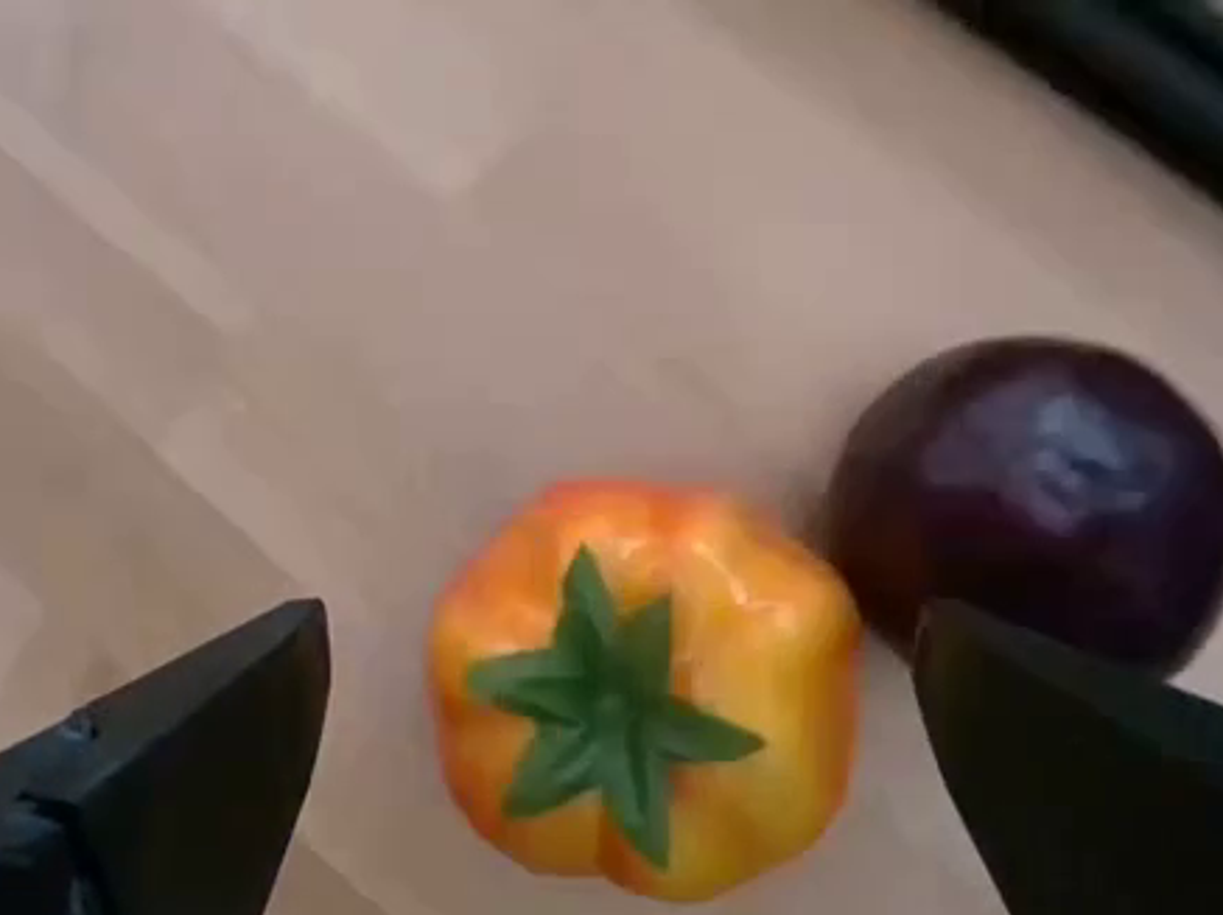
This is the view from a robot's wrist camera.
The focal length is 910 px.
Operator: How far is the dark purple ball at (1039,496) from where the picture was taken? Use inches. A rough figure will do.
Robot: Roughly 6 inches.
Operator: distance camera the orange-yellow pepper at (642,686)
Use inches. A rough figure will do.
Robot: Roughly 6 inches.
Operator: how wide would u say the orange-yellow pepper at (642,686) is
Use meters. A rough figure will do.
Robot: Roughly 0.07 meters.
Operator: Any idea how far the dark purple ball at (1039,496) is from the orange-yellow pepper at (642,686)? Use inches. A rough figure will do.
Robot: Roughly 3 inches.
